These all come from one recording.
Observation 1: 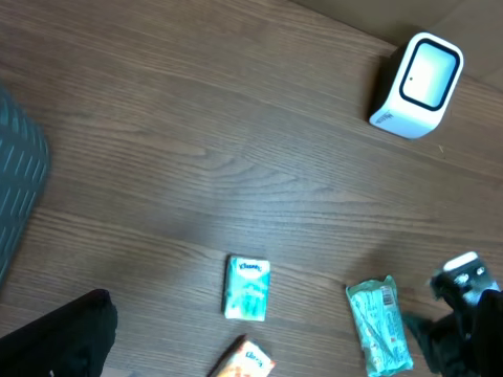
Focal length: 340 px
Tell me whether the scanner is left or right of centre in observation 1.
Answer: right
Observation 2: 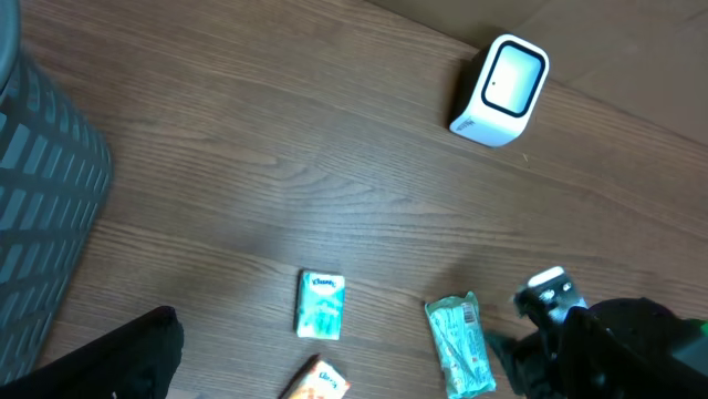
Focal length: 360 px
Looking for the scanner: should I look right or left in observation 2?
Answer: right
